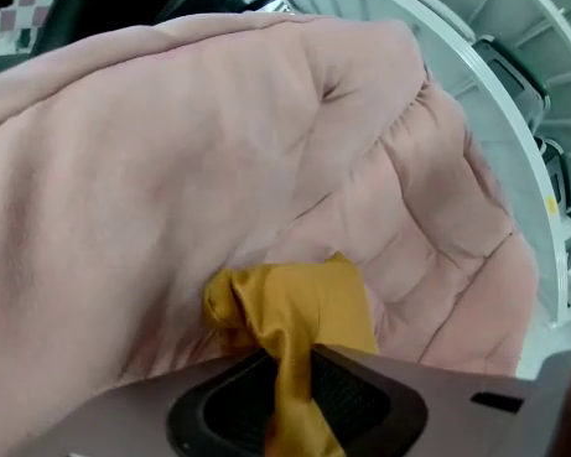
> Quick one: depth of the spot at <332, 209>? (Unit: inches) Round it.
9 in
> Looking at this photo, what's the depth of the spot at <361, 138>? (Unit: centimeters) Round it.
21 cm
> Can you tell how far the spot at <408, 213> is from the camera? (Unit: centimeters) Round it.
28 cm
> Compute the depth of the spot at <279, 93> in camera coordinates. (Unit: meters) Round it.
0.11 m
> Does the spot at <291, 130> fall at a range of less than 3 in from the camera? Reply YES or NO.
NO
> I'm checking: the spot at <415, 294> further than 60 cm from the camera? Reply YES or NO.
NO
